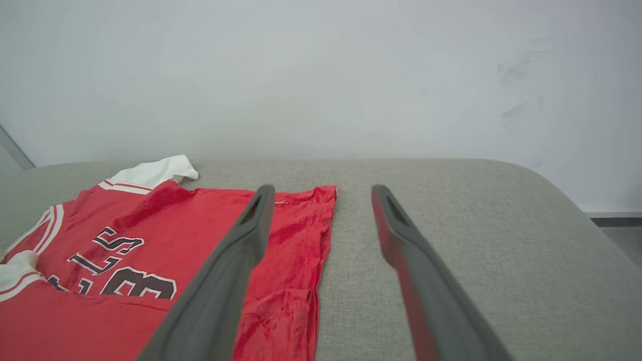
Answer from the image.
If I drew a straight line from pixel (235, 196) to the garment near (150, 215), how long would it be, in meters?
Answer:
Just about 0.116 meters.
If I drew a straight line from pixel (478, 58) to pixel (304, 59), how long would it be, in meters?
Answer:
Just about 0.348 meters.
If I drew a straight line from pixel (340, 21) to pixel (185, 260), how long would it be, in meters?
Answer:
Just about 0.476 meters.
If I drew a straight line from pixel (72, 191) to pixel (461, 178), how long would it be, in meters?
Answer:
Just about 0.654 meters.
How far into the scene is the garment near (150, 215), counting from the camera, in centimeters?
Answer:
33.2 centimeters.
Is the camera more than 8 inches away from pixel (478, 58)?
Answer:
yes
